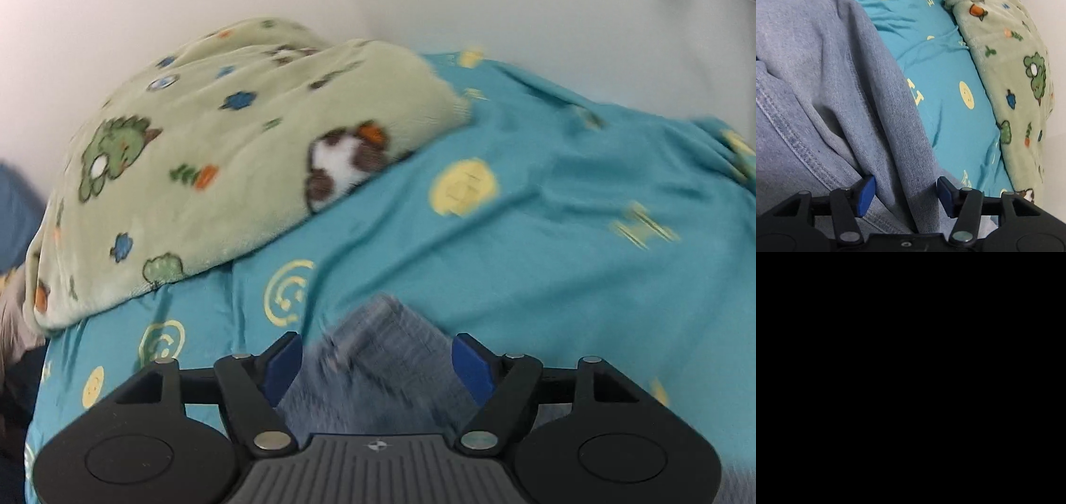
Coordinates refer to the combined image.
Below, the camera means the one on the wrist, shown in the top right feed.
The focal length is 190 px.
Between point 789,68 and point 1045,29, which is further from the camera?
point 1045,29

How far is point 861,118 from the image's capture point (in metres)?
0.140

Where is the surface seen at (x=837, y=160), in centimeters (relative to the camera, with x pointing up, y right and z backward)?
(-2.4, -5.1, -12.3)

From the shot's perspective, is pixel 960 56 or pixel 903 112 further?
pixel 960 56

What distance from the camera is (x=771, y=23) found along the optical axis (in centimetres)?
10.6

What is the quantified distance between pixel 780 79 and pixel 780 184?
0.071 meters

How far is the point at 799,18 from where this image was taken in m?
0.126

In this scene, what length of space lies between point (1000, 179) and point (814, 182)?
0.532m

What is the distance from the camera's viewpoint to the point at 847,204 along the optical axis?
80 mm

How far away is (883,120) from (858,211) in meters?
0.070

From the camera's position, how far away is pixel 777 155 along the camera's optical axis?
95 mm

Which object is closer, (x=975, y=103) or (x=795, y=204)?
(x=795, y=204)

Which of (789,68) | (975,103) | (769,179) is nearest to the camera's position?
(769,179)

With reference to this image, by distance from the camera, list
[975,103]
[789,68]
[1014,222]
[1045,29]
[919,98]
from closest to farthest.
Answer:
1. [1014,222]
2. [789,68]
3. [919,98]
4. [975,103]
5. [1045,29]

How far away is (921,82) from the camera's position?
0.303 metres

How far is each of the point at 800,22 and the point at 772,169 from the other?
0.396 feet

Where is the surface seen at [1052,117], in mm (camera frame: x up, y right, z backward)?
(69, 958, -1034)

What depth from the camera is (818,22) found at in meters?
0.137

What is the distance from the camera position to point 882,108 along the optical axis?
0.457 feet

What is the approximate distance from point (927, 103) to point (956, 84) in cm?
13.3

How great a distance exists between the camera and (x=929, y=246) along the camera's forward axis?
5.4cm

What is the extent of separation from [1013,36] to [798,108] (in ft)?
2.116

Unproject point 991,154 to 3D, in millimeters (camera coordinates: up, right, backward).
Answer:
(-64, 190, -419)
